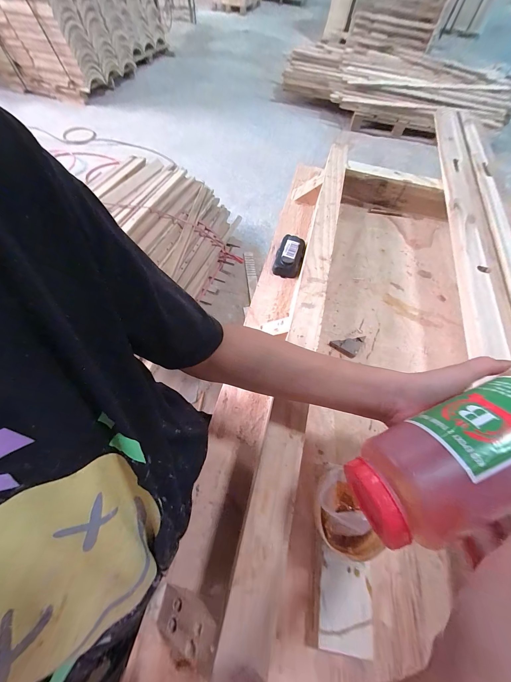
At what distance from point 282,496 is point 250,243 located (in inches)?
62.15

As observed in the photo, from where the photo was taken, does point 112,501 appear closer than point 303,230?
Yes

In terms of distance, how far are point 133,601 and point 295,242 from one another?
1.810 feet

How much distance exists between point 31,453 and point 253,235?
1.764 metres

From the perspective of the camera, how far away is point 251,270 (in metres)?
1.600

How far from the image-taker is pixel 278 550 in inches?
9.52

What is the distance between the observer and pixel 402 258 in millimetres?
561

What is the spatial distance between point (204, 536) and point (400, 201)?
77.5 cm

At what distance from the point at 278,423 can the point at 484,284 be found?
434 millimetres

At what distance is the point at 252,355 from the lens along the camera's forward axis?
26.1 centimetres

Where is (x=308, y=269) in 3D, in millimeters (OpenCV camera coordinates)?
(89, -121, 428)

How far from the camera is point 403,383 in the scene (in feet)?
0.787

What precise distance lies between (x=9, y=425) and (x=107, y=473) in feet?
0.237

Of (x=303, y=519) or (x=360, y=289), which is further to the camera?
(x=360, y=289)

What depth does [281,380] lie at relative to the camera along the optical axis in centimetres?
26.1

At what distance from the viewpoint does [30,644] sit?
0.476 feet

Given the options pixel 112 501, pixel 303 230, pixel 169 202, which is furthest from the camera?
pixel 169 202

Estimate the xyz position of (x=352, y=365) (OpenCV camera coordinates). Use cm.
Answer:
(9.9, 2.5, 25.7)

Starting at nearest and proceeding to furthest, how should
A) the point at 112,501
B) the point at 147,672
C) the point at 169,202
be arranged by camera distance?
1. the point at 112,501
2. the point at 147,672
3. the point at 169,202

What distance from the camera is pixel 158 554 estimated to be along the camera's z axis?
0.235 m

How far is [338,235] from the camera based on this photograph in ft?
1.883

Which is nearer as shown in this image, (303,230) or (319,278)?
(319,278)

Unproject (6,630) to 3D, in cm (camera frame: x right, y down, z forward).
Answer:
(-13.0, 15.2, 13.3)
